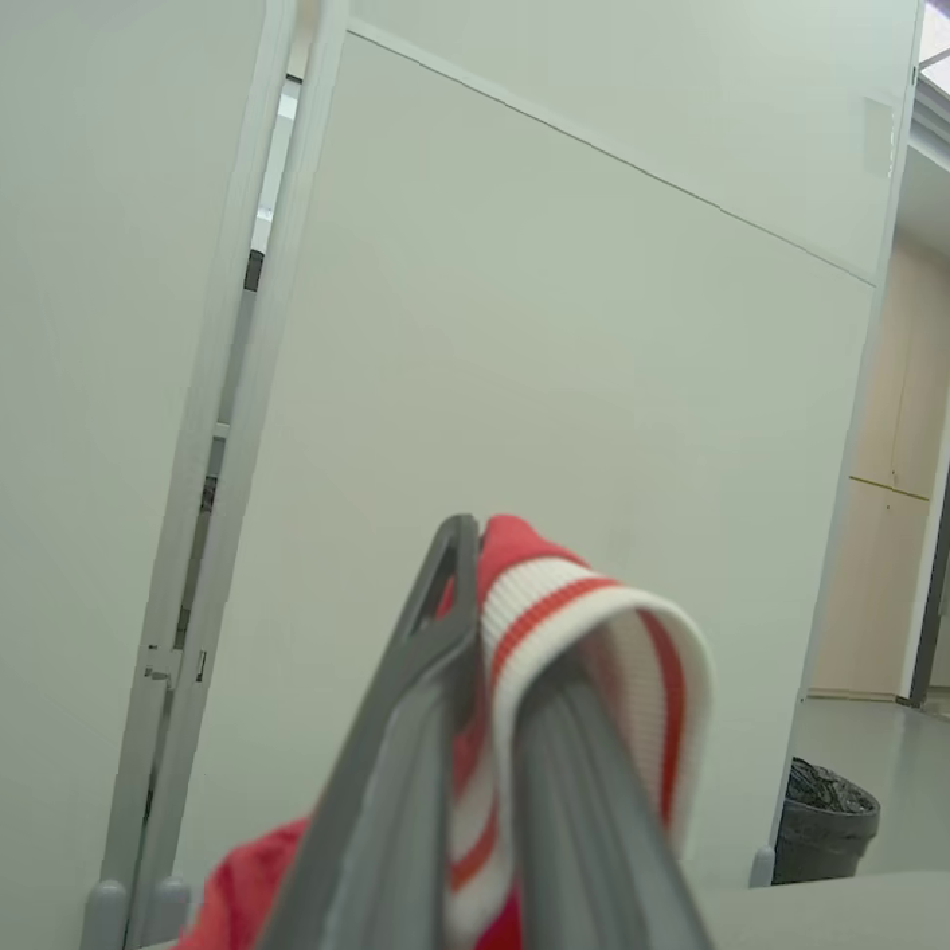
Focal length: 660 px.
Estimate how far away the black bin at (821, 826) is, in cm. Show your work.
Physical size ≈ 16.9 cm
Edges: (781, 819), (872, 837)
Apparent size = √((872 - 781)² + (837 - 819)²) = 93 px
Depth = focal length · physical size / apparent size = 660 · 16.9 / 93 = 119.9 cm
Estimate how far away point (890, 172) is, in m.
1.193
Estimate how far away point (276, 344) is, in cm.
75.9
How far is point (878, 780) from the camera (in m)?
2.452
